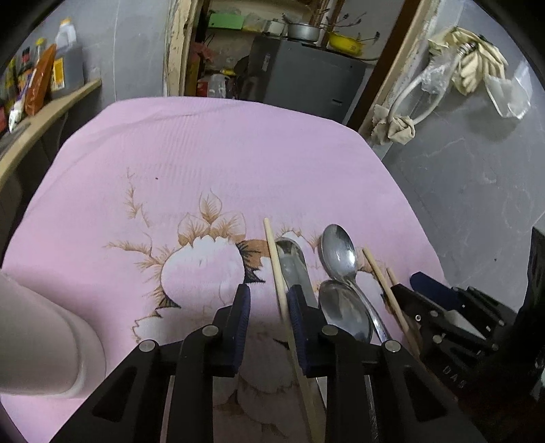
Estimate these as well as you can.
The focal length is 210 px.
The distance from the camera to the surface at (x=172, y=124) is 19.5 centimeters.
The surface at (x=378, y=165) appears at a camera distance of 28.1 centimeters.
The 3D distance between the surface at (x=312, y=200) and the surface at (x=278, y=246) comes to 6.3 centimeters.
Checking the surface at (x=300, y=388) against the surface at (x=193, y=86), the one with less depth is the surface at (x=300, y=388).
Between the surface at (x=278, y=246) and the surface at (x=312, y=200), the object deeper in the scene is the surface at (x=312, y=200).
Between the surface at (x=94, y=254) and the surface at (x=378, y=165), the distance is 35.8 centimeters.
